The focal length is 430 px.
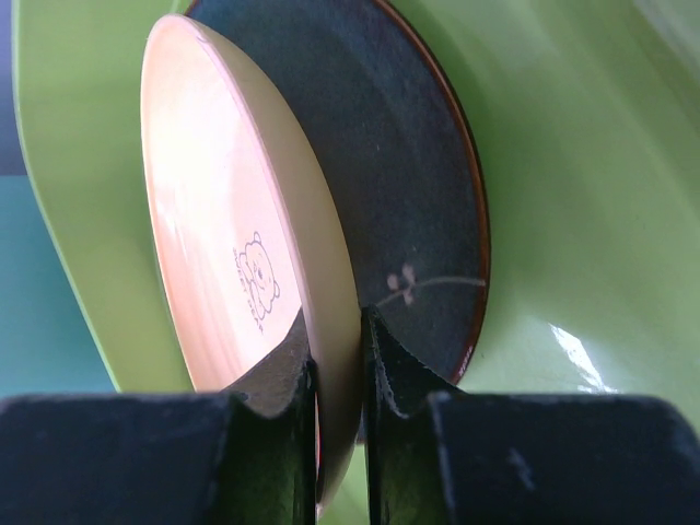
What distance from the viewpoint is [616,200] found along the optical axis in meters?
0.126

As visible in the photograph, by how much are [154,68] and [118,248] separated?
0.122 m

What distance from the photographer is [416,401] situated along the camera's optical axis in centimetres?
7.1

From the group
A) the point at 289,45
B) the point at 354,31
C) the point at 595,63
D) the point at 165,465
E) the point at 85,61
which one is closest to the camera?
the point at 165,465

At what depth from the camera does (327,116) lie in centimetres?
17.6

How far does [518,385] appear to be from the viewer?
0.162 metres

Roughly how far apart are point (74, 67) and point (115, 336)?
0.482 feet

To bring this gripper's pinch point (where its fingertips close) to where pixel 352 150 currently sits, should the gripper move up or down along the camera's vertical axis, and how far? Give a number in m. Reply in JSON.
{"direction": "up", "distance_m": 0.064}

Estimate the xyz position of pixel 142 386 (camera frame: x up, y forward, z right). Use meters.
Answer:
(-0.069, 0.238, -0.115)

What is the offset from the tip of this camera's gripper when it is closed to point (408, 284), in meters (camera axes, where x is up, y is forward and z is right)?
(0.010, 0.018, 0.026)

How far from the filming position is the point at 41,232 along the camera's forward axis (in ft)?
0.948

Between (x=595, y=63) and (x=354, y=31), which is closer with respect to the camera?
(x=595, y=63)

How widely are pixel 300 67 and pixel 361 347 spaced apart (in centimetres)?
12.3

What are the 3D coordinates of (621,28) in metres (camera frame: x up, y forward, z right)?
(0.060, 0.108, 0.070)

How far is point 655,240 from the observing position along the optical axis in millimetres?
122

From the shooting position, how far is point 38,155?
24.1 centimetres

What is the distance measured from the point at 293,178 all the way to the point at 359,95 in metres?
0.074

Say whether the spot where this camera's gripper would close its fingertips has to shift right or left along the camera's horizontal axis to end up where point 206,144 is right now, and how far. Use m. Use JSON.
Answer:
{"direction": "left", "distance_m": 0.064}

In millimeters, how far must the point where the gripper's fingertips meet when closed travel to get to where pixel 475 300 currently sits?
45

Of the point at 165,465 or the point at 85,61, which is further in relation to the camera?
the point at 85,61

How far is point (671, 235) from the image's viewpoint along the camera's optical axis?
119mm

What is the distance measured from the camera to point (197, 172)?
0.216m

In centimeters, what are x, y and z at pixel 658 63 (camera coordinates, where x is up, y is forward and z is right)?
(4.9, 10.4, 7.6)

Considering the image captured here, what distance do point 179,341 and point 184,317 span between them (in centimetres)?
1.4

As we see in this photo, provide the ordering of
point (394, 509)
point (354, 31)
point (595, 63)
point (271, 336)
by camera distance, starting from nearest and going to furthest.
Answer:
point (394, 509) < point (595, 63) < point (354, 31) < point (271, 336)

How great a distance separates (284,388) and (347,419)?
35mm

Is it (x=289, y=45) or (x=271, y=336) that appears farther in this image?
(x=271, y=336)
